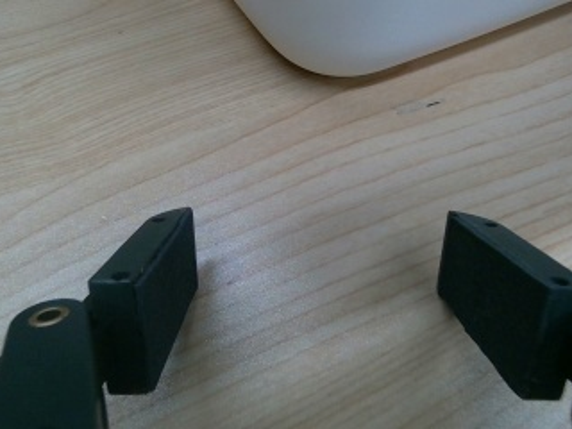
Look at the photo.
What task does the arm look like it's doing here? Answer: Not clear; gripper is open and empty over the table
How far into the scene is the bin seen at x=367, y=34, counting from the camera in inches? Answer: 5.0
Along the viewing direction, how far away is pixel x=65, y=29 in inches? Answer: 6.2
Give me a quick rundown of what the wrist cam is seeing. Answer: Two black gripper fingers are spread apart over a light wood-look surface, with nothing between them. The rounded corner of a smooth white object, possibly a bin or tray, comes in at the top right. There's also a small dark mark on the surface near it.
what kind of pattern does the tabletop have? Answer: It has a pale wood grain with lines running diagonally across it.
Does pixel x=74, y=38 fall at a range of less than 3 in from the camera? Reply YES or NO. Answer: NO
